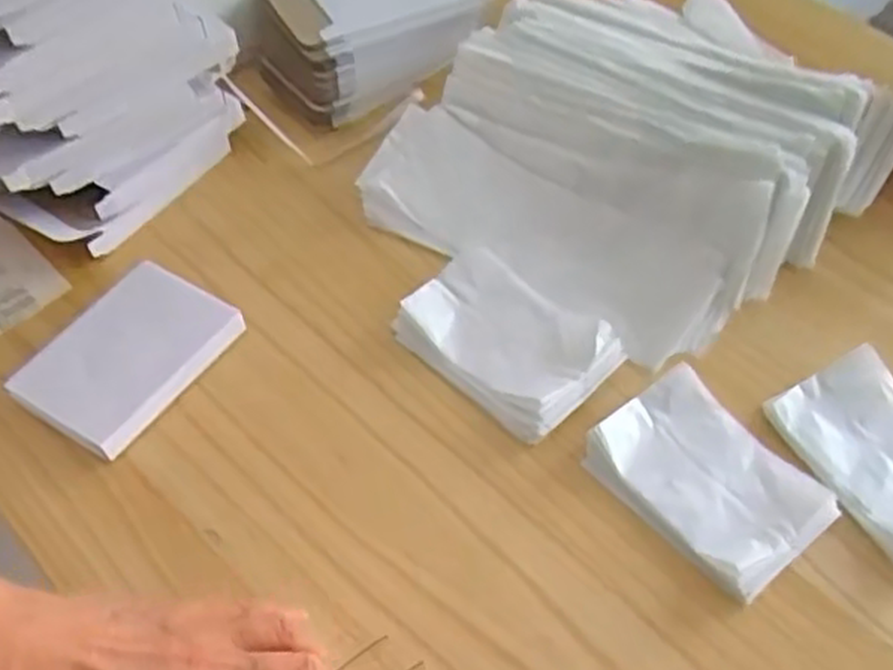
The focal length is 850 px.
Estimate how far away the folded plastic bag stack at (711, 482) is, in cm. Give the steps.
Edges: (623, 404), (795, 558)
Actual size ≈ 13.4 cm
Size in pixels = √((795 − 623)² + (558 − 404)²) = 231 px
Distance = focal length × actual size ÷ size in pixels = 850 × 13.4 ÷ 231 = 49.3 cm
